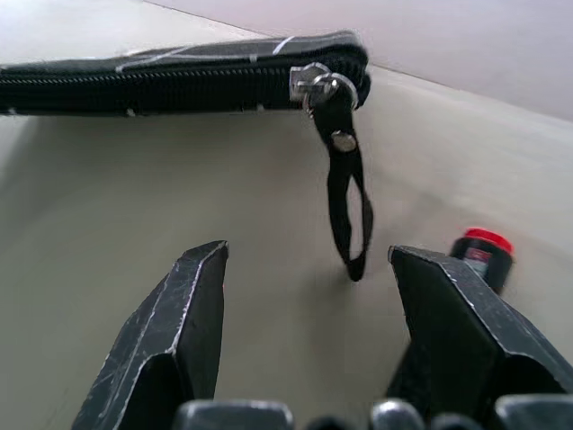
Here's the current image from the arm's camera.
- From where the camera sits, does the point at (204,69) lie nearer than the point at (31,134)?
- yes
- Tell me the distance from the viewpoint to the point at (497,216). Reply in plain English.
- The point at (497,216) sits about 5.1 inches away.
- How far does the camera sit from the point at (201,64)? Reply in plain English.
- About 4.5 inches.
- For the point at (129,103) and the point at (334,116), whose distance to the camera is larger? Reply in plain English.
- The point at (129,103), I'd say.
- Less than 2.8 inches between the lens and the point at (297,301)?
- no
- Distance of the point at (201,64) relative to the point at (334,116)? Reply in plain English.
- Somewhere around 1.9 inches.
